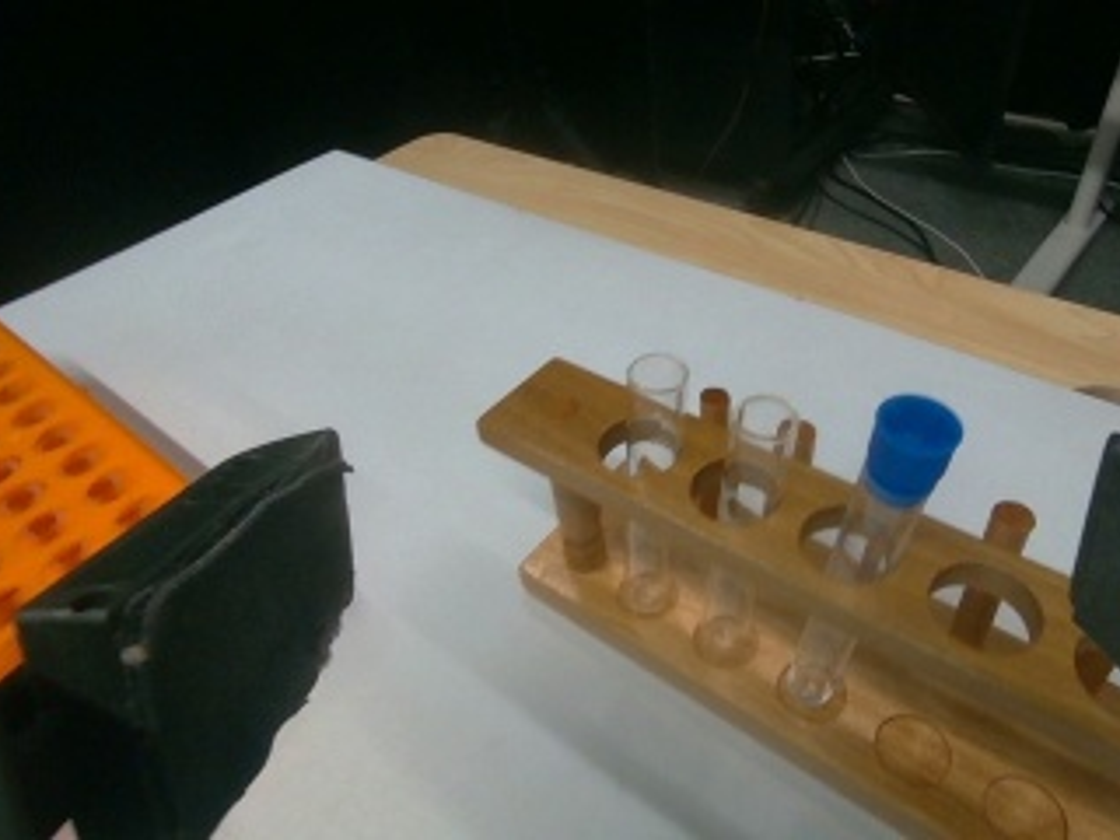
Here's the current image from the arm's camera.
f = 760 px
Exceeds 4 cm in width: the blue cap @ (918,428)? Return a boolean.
false

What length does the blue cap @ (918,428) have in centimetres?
2.0 cm

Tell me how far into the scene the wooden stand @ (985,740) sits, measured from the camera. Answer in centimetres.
20.7 cm

